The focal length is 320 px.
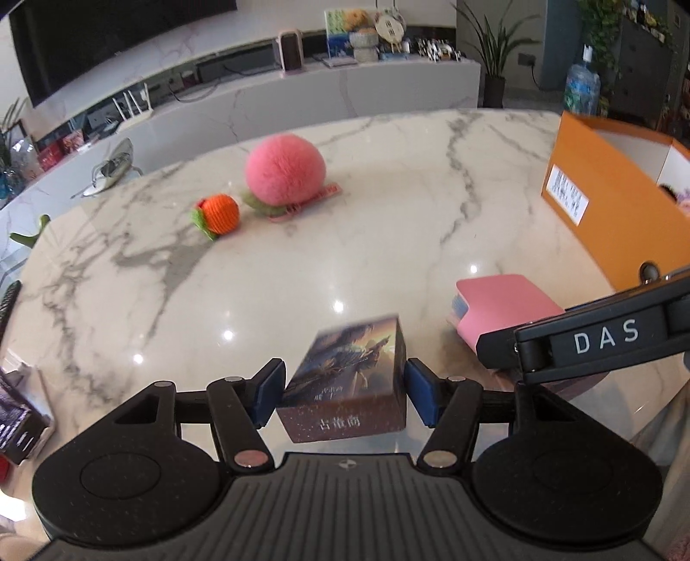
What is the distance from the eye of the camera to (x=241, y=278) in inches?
11.24

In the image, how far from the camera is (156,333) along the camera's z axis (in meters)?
0.253

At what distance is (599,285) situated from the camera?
0.244 metres

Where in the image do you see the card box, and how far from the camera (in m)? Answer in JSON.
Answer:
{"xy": [349, 380], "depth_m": 0.130}

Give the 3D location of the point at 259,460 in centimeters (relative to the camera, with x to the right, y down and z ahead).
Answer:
(-1.9, 3.7, 6.0)

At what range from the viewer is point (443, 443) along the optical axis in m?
0.066

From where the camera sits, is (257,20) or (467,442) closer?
(467,442)

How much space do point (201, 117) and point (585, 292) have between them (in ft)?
5.012

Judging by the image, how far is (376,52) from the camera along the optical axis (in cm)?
127.3

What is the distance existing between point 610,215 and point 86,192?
5.340 ft

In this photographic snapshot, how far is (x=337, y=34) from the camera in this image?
1.253m

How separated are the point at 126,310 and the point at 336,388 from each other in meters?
0.266

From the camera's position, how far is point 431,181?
36.3 cm

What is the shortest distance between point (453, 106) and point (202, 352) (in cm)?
176.9

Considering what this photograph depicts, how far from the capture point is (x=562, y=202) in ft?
0.974

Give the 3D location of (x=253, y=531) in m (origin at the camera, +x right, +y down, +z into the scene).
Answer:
(-0.015, 0.040, 0.040)

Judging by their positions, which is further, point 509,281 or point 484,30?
point 484,30

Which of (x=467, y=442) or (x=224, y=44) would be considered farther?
(x=224, y=44)
